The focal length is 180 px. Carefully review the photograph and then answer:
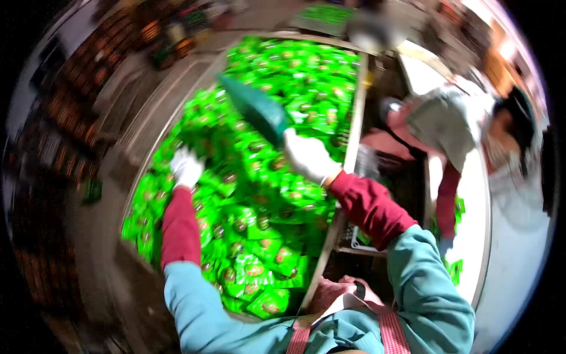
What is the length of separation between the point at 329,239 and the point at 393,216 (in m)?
0.17

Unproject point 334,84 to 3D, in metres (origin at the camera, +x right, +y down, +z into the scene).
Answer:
(0.201, -0.313, 0.578)

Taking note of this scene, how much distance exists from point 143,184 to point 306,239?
0.59 m

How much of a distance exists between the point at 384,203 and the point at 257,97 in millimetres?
595

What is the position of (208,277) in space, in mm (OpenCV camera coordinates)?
(-195, 295, 412)

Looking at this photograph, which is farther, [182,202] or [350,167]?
[350,167]

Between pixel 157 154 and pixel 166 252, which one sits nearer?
pixel 166 252

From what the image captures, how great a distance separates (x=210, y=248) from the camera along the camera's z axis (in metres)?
0.44

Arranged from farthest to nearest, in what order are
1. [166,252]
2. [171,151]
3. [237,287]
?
[171,151] > [237,287] > [166,252]

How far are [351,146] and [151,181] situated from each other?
66.8 cm

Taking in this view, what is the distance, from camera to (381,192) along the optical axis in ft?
0.99

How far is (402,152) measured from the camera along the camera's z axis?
2.162 ft

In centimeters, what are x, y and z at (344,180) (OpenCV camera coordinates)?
(12.3, 1.6, 31.9)

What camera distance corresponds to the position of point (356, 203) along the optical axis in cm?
30.7

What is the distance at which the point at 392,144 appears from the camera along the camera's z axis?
686 mm

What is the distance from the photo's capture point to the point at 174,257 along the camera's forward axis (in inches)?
11.75

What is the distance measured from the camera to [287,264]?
41.0 centimetres

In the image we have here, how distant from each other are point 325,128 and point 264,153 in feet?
0.72

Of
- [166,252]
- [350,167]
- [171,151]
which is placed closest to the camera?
[166,252]

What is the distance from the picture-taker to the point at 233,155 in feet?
1.87

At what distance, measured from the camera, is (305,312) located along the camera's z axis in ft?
1.17

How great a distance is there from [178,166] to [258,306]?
0.45m

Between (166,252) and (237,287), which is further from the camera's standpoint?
(237,287)
